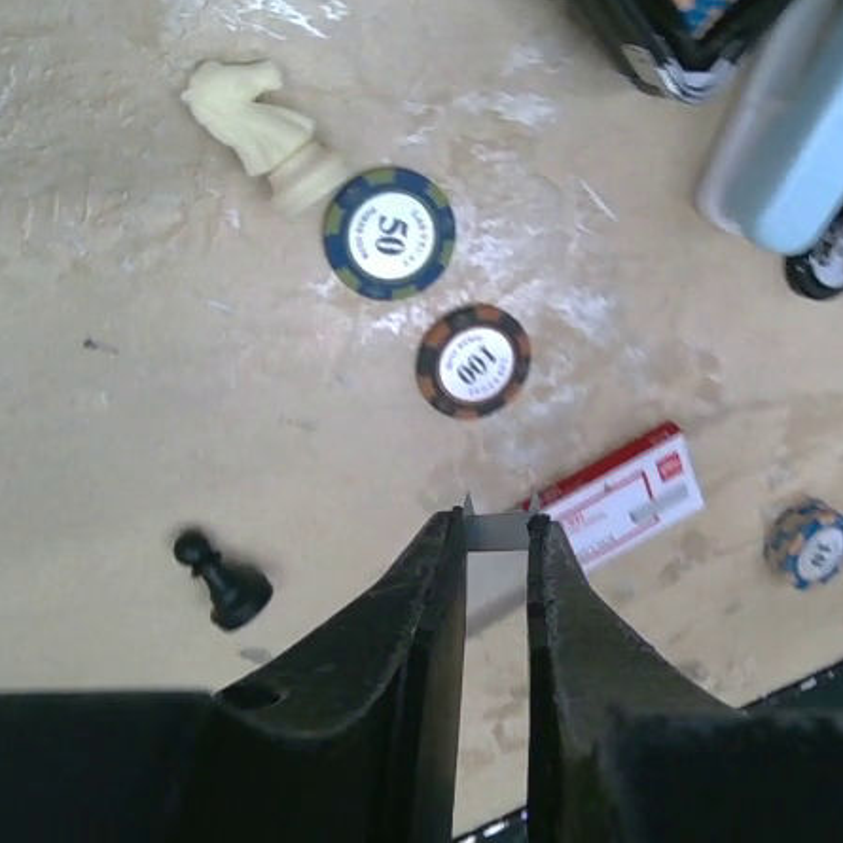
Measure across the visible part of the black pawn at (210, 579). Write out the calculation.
Physical span ≈ 3.1 cm
Opposite edges: (175, 554), (259, 613)
Span in pixels = √((259 - 175)² + (613 - 554)²) = 103 px
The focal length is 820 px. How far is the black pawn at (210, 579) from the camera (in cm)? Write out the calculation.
Distance = focal length × physical span / span in pixels = 820 × 3.1 / 103 = 24.7 cm
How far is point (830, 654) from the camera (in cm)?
43.9
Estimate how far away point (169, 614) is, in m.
0.263
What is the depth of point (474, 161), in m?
0.245
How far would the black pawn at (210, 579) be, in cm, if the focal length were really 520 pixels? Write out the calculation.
Distance = focal length × physical span / span in pixels = 520 × 3.1 / 103 = 15.7 cm
